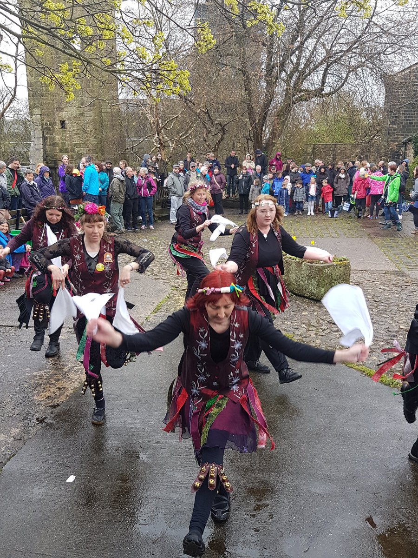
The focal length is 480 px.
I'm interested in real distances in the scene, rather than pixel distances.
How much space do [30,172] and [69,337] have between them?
6073 mm

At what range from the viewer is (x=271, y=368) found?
5.38 meters

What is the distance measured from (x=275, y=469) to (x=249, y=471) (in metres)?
0.20

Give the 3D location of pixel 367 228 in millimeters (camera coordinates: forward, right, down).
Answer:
(14109, 4619, -1481)

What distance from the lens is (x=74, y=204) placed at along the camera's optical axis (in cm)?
1375

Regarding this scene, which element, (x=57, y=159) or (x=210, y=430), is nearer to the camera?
(x=210, y=430)

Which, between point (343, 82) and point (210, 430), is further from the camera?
point (343, 82)

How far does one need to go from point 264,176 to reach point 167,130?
7.22 meters

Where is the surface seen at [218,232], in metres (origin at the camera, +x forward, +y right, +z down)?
(5.86, 0.12, -0.56)

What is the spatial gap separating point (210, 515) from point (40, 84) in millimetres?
22073

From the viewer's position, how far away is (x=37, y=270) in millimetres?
5484

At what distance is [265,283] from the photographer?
4977 mm

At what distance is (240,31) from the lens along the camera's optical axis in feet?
54.1

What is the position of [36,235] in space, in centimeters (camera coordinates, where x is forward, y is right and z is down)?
(538, -192, -48)

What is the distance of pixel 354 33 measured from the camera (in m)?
16.9

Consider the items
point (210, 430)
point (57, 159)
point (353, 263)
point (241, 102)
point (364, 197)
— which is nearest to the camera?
point (210, 430)

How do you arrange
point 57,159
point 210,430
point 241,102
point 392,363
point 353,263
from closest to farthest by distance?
point 210,430 → point 392,363 → point 353,263 → point 241,102 → point 57,159

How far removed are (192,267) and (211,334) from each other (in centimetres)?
345

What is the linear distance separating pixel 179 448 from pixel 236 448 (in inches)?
40.4

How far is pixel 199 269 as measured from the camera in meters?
6.33

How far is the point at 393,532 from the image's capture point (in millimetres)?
2992

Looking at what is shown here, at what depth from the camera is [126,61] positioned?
7.09m
